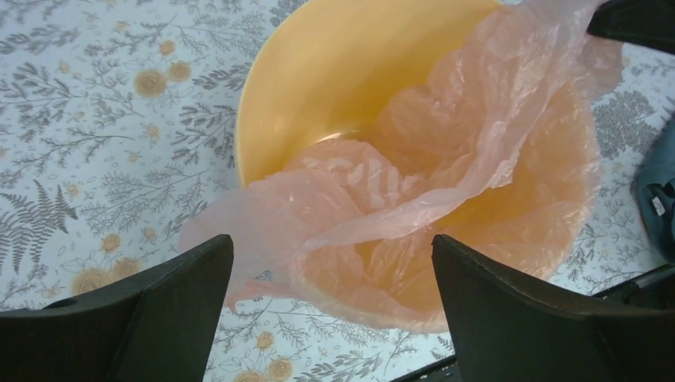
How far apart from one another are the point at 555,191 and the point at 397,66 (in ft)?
0.526

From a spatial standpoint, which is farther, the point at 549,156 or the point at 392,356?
the point at 392,356

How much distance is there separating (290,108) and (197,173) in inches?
8.96

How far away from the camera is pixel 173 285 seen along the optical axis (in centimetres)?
9.5

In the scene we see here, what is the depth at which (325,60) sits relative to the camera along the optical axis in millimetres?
265

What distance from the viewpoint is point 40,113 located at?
0.424 m

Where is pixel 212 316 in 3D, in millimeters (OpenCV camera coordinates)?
(-46, 44, 124)

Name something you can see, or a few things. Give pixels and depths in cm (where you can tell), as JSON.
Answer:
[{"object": "bin", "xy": [318, 72], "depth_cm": 26.9}, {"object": "bag", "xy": [446, 159]}]

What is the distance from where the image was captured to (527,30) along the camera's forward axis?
0.213 metres

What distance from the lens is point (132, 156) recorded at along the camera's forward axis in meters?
0.429

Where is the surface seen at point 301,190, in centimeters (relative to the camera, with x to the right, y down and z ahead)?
(-2.4, -0.3, 21.3)

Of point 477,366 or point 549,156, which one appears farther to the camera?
point 549,156

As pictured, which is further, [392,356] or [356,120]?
[392,356]

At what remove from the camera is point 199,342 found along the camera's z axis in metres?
0.112

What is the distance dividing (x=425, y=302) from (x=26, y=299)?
0.454 meters

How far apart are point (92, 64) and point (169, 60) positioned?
96 mm

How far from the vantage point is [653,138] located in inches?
20.71

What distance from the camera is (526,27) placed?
0.213 m
